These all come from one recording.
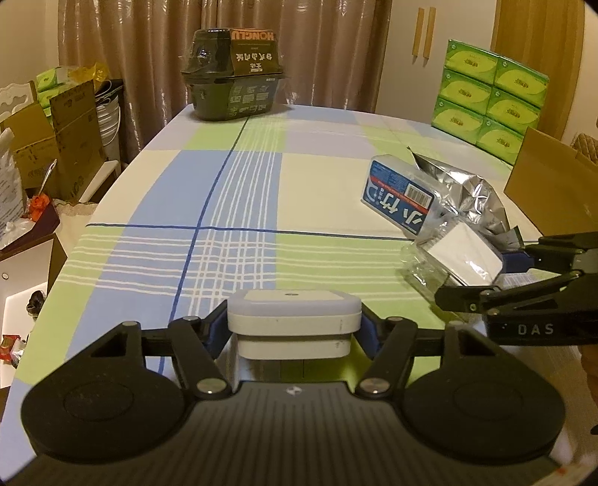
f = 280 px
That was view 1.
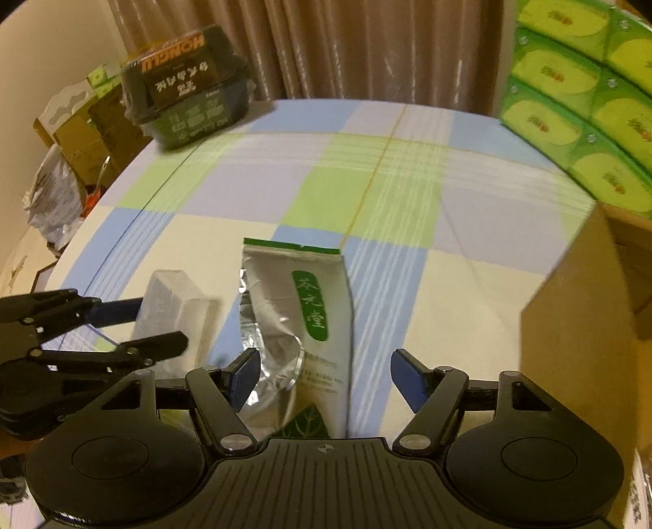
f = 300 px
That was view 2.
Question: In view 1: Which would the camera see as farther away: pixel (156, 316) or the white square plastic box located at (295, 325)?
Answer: Pixel (156, 316).

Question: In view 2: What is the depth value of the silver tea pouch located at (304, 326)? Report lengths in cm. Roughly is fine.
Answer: About 19 centimetres.

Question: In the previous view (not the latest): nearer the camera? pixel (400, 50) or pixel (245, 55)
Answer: Pixel (245, 55).

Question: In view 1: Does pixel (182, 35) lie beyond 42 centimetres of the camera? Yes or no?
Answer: Yes.

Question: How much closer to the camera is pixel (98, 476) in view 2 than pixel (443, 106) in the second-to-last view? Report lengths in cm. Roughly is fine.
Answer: 52 centimetres.

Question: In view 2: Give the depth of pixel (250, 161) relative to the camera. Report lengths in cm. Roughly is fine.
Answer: About 37 centimetres.

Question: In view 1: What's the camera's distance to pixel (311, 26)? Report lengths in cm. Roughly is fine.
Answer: About 107 centimetres.

